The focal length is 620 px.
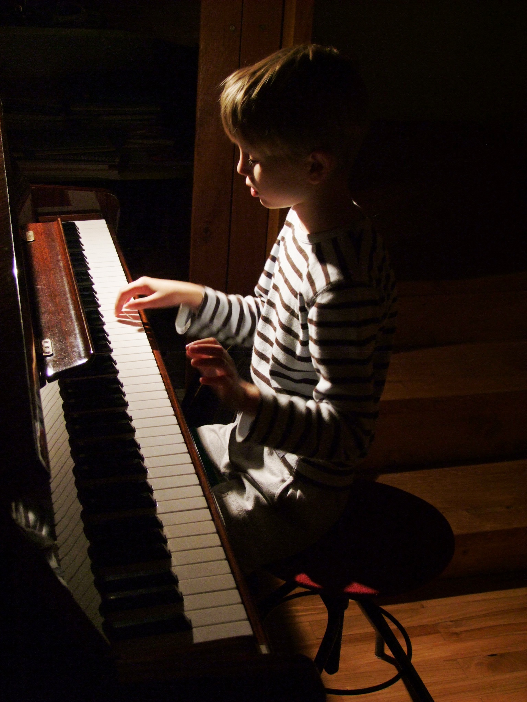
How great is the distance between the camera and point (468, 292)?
2.33 metres

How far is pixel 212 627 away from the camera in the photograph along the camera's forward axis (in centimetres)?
76

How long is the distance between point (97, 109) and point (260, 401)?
5.13ft

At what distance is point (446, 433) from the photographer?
2055mm

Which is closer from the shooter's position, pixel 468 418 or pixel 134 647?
pixel 134 647

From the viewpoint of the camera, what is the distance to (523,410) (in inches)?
81.8

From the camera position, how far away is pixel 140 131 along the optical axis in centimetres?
218

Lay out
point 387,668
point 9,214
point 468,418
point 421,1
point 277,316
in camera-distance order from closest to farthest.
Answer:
point 9,214, point 277,316, point 387,668, point 468,418, point 421,1

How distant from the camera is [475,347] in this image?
2.32 metres

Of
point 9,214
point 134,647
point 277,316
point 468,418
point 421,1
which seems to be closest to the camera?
point 134,647

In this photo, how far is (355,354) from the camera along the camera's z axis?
0.97 m

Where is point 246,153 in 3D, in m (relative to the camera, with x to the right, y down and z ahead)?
(-0.03, -0.34, 1.07)

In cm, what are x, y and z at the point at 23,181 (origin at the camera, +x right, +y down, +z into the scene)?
(-59, -42, 153)

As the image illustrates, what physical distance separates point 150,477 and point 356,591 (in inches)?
16.0

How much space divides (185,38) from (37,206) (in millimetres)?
1106

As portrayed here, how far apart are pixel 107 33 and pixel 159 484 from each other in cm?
170

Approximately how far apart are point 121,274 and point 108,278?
36mm

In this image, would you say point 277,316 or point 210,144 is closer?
point 277,316

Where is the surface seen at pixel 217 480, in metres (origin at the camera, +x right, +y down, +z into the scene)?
(-0.10, 0.27, 1.32)

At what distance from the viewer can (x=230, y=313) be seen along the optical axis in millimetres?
1367

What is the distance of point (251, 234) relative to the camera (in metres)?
2.06

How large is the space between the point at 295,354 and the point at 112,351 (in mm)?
379
